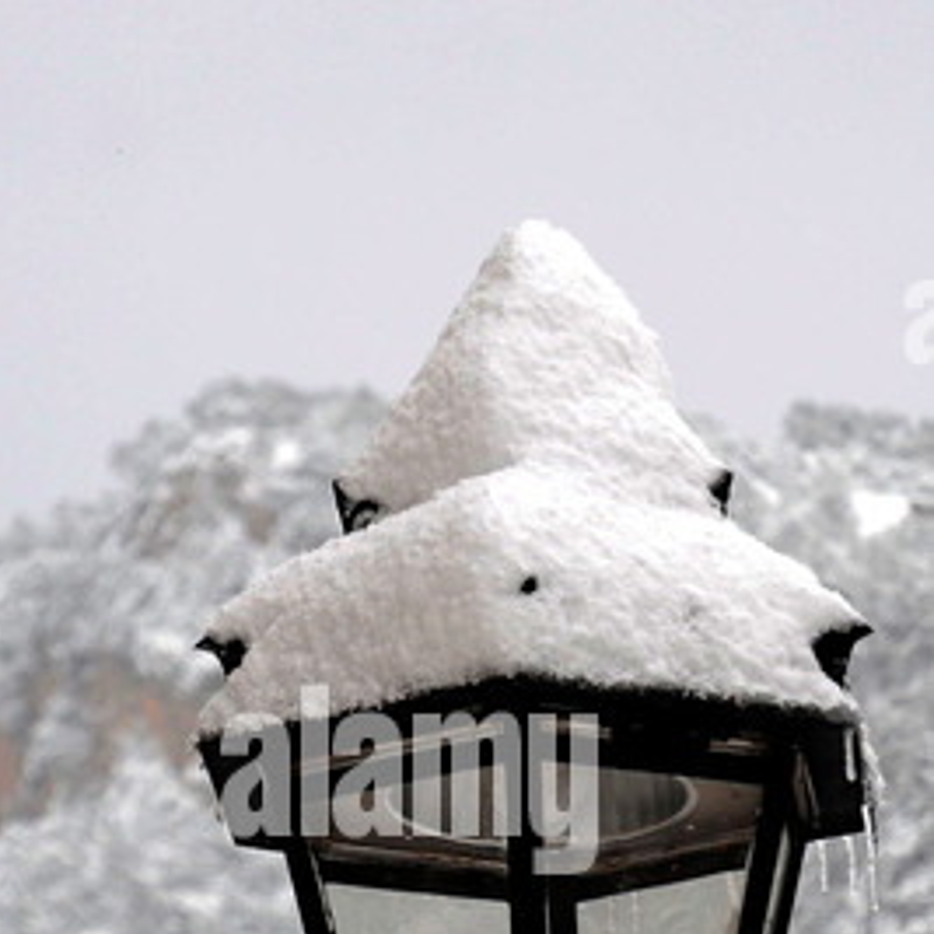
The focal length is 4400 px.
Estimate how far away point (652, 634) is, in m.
3.259
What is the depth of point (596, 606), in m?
3.243
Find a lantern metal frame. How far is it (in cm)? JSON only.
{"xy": [536, 907], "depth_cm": 325.3}
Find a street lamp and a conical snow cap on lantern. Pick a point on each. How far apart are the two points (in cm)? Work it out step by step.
Street lamp: pixel (547, 802), depth ≈ 327.2 cm
Conical snow cap on lantern: pixel (536, 533), depth ≈ 328.5 cm
Offset in the image plane ≈ 20.1 cm
Depth offset = 328.5 − 327.2 = 1.3 cm
Distance = √(offset in the image plane² + depth offset²) = √(20.1² + 1.3²) = 20.1 cm
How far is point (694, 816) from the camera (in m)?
3.411
